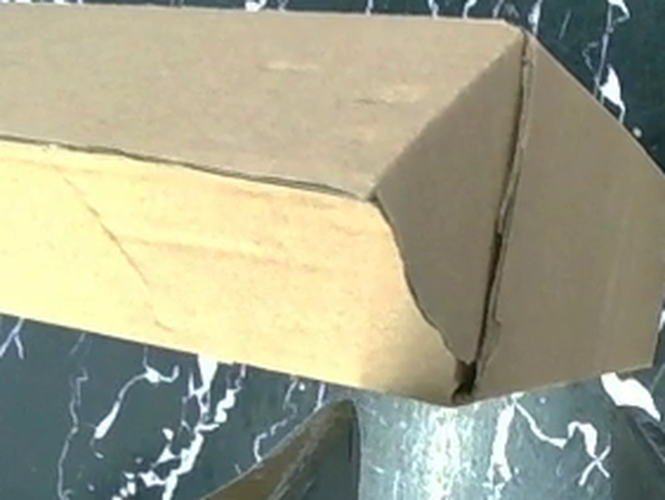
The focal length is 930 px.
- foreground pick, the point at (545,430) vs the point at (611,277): The point at (611,277).
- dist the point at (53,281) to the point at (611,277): 13.8 centimetres.
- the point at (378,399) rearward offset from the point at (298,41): 18.0 centimetres.
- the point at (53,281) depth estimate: 18.2 centimetres.
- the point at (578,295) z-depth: 21.4 centimetres.
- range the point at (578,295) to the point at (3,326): 31.1 centimetres.
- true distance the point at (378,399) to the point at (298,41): 20.5 centimetres.
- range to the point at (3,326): 44.6 centimetres.
